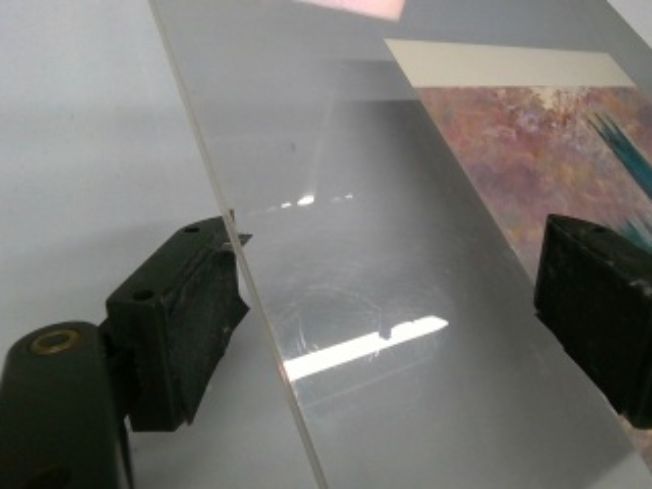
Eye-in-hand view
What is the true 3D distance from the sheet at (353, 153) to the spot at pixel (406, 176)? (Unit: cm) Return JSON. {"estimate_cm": 2.2}
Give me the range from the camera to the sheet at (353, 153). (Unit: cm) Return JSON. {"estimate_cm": 15.6}
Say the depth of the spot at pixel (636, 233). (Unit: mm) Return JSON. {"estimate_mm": 130}
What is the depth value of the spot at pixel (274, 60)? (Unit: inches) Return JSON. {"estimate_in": 6.2}
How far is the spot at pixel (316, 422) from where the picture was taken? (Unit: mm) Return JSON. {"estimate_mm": 117}
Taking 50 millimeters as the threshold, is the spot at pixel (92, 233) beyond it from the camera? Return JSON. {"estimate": true}
